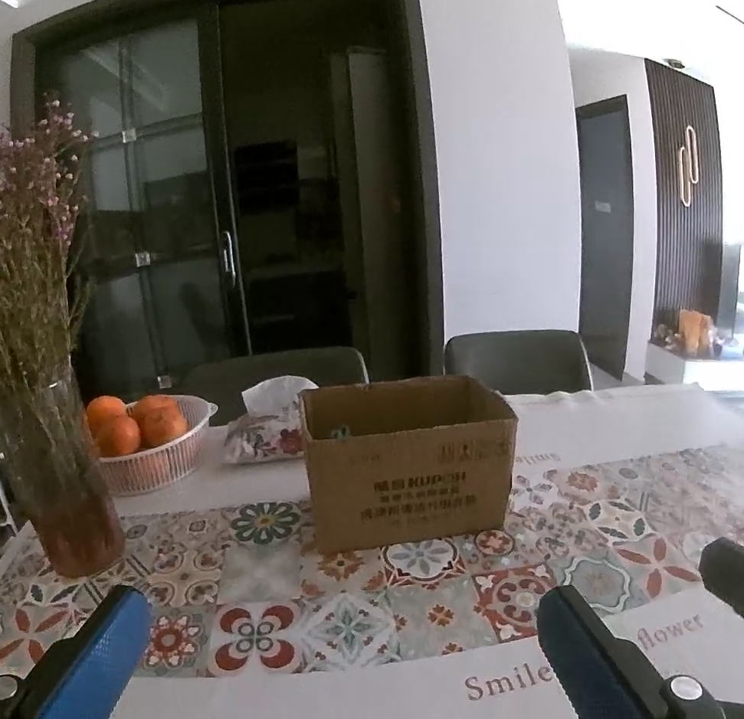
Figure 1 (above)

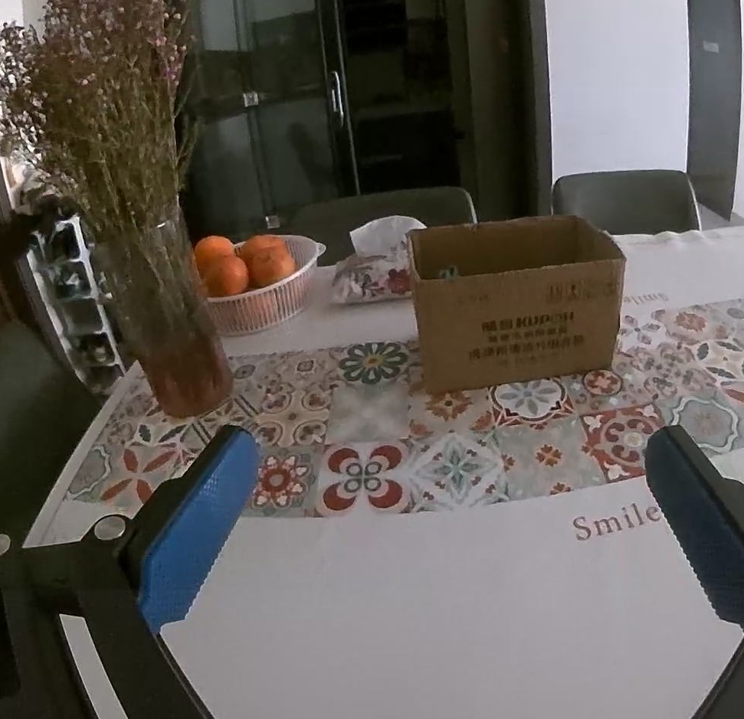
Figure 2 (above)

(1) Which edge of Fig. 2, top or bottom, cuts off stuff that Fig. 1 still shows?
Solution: top
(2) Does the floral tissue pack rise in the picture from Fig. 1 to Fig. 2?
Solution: yes
